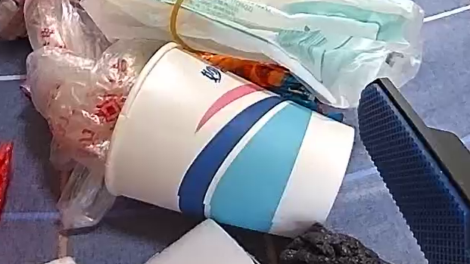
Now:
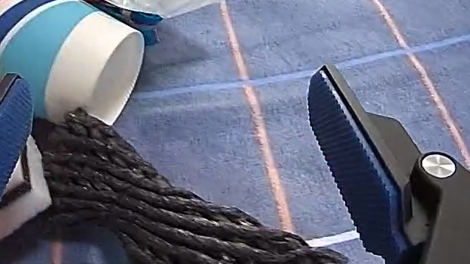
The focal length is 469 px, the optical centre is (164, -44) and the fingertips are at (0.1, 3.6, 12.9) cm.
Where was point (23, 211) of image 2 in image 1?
out of view
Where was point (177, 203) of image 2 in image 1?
out of view
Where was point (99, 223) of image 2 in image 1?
out of view
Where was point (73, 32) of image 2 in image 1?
[301, 147]
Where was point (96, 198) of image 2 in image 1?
out of view
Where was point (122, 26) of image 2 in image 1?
[339, 126]
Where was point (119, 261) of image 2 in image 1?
out of view
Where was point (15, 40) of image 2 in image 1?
[236, 163]
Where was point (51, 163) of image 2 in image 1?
out of view
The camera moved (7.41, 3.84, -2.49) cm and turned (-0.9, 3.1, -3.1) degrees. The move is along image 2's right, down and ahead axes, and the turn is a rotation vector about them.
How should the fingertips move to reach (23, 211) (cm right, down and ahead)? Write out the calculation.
Same point in image 1: out of view, so can't triangulate
Depth by eye ≈ 13.5 cm
Right of the camera ≈ -4.7 cm
Down from the camera ≈ 8.5 cm
From the fingertips = (right, down, depth) − fingertips = (-4.7, 8.5, 13.5) − (0.1, 3.6, 12.9) = (-4.8, 4.9, 0.6) cm
Would the fingertips close on that exact spot? no
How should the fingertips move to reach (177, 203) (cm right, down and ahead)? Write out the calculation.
Same point in image 1: out of view, so can't triangulate
Depth by eye ≈ 13.3 cm
Right of the camera ≈ 0.4 cm
Down from the camera ≈ 7.8 cm
From the fingertips = (right, down, depth) − fingertips = (0.4, 7.8, 13.3) − (0.1, 3.6, 12.9) = (0.3, 4.2, 0.4) cm
Would the fingertips close on that exact spot? no
